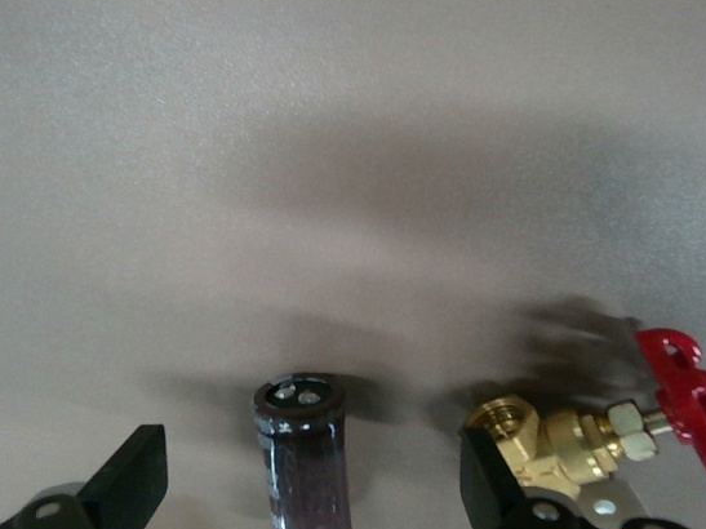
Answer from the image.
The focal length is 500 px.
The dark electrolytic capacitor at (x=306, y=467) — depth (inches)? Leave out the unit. 5.9
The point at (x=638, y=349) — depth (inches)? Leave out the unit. 6.5
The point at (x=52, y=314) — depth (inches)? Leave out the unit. 6.8
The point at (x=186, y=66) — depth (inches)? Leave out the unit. 6.0
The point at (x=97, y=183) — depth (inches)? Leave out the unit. 6.3
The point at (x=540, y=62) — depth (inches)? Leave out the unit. 5.8
